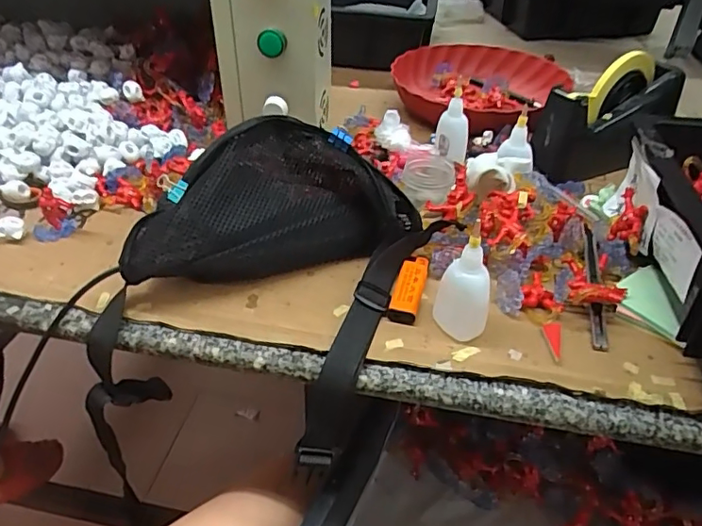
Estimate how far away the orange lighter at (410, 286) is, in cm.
47.4
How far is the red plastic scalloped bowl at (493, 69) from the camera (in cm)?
77.8
